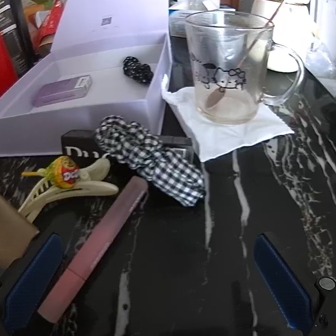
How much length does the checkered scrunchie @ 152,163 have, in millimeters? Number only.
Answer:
96
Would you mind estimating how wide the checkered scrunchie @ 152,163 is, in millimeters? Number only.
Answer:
27
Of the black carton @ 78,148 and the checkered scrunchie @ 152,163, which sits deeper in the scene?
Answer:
black carton
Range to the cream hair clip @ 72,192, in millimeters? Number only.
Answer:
192
